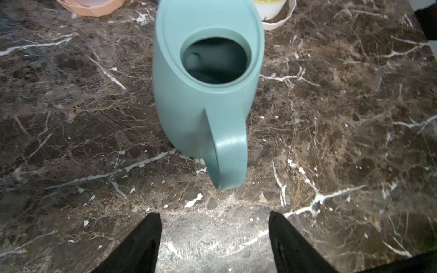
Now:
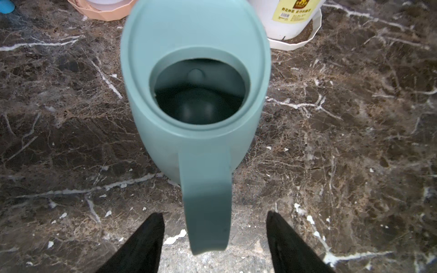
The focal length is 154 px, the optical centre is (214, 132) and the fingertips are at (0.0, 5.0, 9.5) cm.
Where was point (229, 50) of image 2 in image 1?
[233, 28]
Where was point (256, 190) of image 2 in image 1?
[255, 153]
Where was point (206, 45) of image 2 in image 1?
[216, 24]
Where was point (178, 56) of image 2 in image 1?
[197, 35]
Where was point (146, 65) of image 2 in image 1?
[177, 41]
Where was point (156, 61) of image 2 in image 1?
[184, 39]
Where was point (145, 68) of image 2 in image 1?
[176, 44]
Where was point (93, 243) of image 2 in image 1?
[123, 216]
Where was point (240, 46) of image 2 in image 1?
[241, 25]
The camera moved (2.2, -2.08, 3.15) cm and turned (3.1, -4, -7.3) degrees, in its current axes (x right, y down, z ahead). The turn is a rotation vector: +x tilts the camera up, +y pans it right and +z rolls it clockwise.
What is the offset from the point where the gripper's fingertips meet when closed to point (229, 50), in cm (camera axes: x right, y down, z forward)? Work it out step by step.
Match in image 1: (233, 28)
Lens distortion: small
Corrected for the turn = (233, 28) rotated by (-3.1, 4, 7.3) degrees = (256, 42)
Shift in x = 256 − 229 = 27 px
Pixels from centre = 256 − 214 = 42 px
Depth = (focal length × move right − pixels from centre × move ahead) ÷ shift = (154 × 2.2 − 42 × 3.15) ÷ 27 = (338.8 − 132.3) ÷ 27 = 206.5 ÷ 27 = 7.6 cm
Right of the camera ≈ 0.8 cm
Down from the camera ≈ -3.8 cm
From the fingertips = (right, down, depth) − fingertips = (0.8, -3.8, 7.6) − (0.0, 5.0, 9.5) = (0.8, -8.8, -1.9) cm
Would the fingertips close on that exact spot? no
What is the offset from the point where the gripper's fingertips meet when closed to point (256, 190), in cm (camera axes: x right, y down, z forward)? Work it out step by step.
Match in image 1: (255, 153)
Lens distortion: small, but non-square pixels can throw off triangulation
Estimated depth ≈ 22.0 cm
Right of the camera ≈ 6.0 cm
Down from the camera ≈ 7.8 cm
From the fingertips = (right, down, depth) − fingertips = (6.0, 7.8, 22.0) − (0.0, 5.0, 9.5) = (6.0, 2.8, 12.5) cm
Would the fingertips close on that exact spot? no
